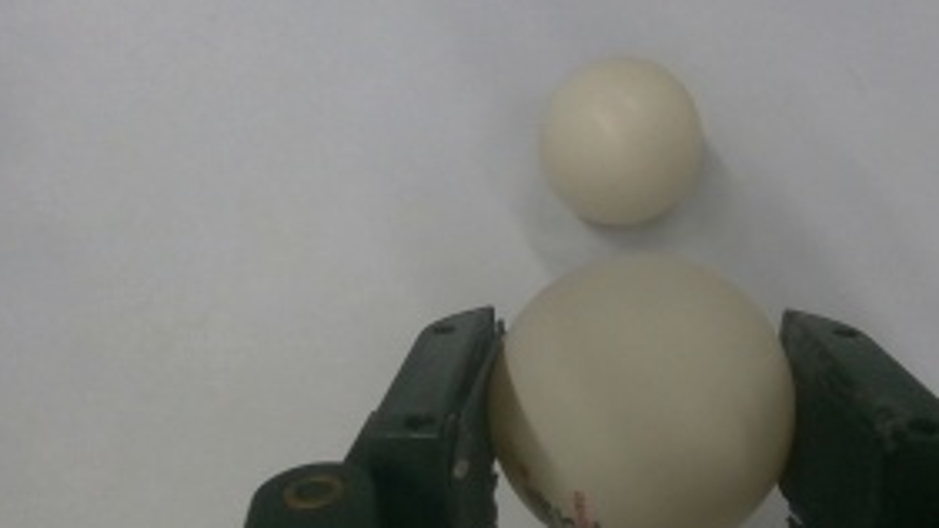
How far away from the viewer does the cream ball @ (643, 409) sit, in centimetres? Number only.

6.9

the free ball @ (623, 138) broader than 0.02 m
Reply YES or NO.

YES

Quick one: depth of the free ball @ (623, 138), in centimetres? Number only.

16.0

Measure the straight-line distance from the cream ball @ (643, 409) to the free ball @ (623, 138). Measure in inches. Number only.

4.1

